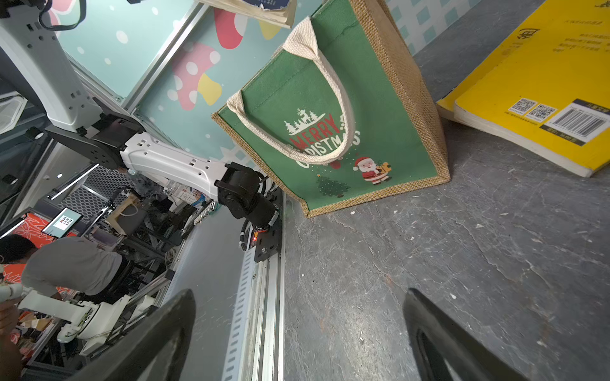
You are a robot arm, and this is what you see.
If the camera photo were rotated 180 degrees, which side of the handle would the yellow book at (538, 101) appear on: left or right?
left

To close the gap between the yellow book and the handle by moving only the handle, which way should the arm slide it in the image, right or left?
right

